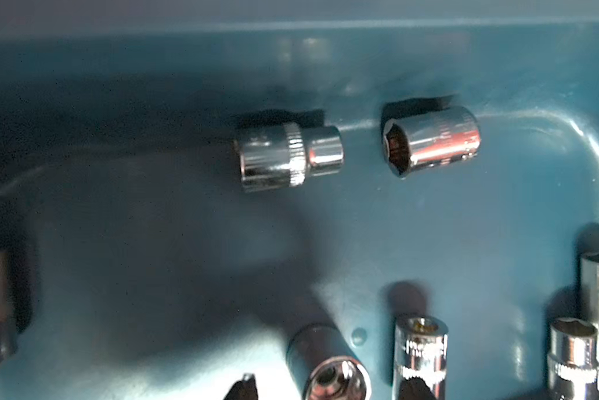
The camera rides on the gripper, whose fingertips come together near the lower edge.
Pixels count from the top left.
- What horizontal-and-vertical displacement aligns the gripper with the shallow dark teal tub seen at (144, 305) in cm?
- Roughly 5.2 centimetres left and 0.7 centimetres up.
- How much more forward travel do the fingers need to be level with the shallow dark teal tub seen at (144, 305) in cm?
- 2.1 centimetres in the pointing direction.
